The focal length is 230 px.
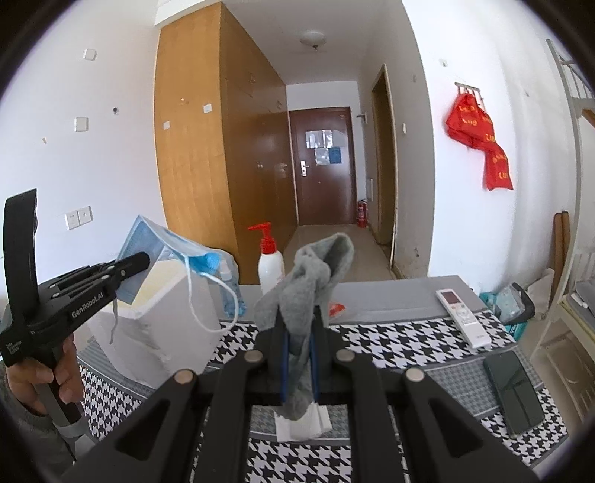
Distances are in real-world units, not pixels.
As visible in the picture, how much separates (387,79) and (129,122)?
6.904ft

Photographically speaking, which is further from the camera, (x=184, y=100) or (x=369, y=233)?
(x=369, y=233)

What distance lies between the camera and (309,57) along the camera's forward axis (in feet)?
6.965

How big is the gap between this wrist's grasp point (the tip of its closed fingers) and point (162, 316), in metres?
0.209

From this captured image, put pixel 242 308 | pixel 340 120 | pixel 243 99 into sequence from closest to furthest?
pixel 242 308 → pixel 243 99 → pixel 340 120

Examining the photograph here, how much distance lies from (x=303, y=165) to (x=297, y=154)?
0.726 feet

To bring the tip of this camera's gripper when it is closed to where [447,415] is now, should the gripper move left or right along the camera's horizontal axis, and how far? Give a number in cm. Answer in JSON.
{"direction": "right", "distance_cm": 4.2}

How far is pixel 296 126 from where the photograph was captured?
339.2cm

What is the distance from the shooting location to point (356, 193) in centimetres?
368.4

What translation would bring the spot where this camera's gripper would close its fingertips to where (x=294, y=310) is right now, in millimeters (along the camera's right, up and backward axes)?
(-2, 13, 37)

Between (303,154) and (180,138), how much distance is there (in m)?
2.594

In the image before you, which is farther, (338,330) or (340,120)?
(340,120)

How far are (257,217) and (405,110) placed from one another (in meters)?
1.522

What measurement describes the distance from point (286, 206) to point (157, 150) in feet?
6.663

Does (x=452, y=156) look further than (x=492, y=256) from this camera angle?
No

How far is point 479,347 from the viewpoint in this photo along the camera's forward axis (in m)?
0.275

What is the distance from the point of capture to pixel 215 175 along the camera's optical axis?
4.479ft

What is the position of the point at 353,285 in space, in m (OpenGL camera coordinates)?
(0.137, -0.082, -0.551)

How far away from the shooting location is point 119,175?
3.386 feet

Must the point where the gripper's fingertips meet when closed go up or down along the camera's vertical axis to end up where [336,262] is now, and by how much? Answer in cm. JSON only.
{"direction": "up", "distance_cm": 3.1}

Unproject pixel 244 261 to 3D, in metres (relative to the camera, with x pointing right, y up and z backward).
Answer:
(-0.392, -0.066, -1.659)

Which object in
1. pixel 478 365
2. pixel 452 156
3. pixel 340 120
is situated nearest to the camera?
pixel 478 365

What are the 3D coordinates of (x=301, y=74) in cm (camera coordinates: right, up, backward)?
(6.1, 273.6, -270.4)

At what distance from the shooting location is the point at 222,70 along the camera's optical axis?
1120 millimetres

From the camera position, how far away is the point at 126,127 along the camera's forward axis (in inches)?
39.41

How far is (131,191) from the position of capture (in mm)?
1160

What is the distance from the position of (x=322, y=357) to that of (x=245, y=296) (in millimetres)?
499
